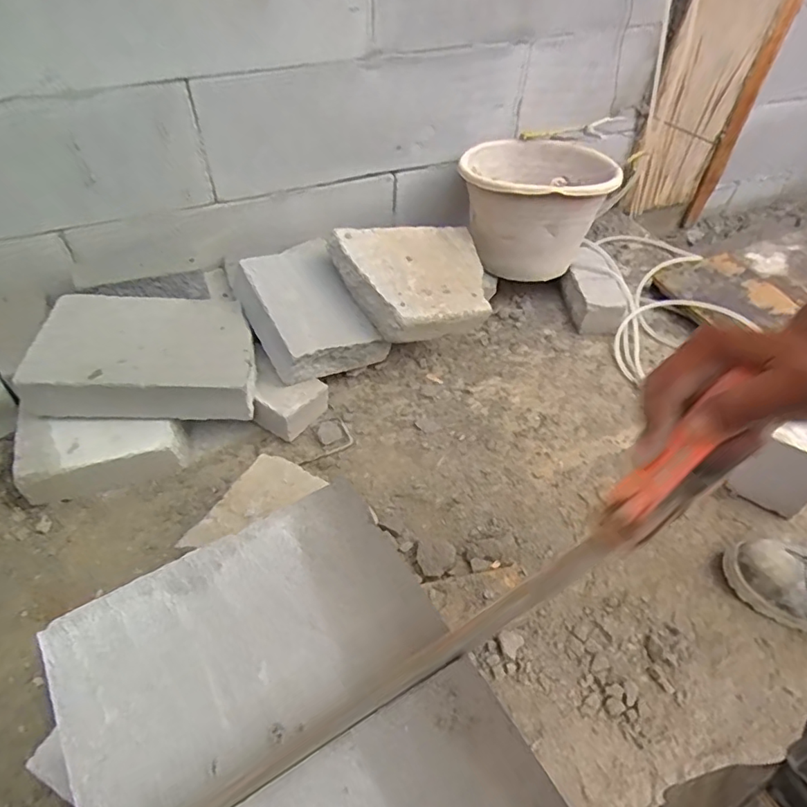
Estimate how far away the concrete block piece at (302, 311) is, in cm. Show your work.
Edge pixels: (274, 253), (341, 372)
Real size ~ 23.3 cm
Size in the image = sqrt((341 - 274)**2 + (372 - 253)**2) = 137 px
Focal length ~ 540 px
Distance from the camera = focal length * real size / size in the image = 540 * 23.3 / 137 = 91.8 cm
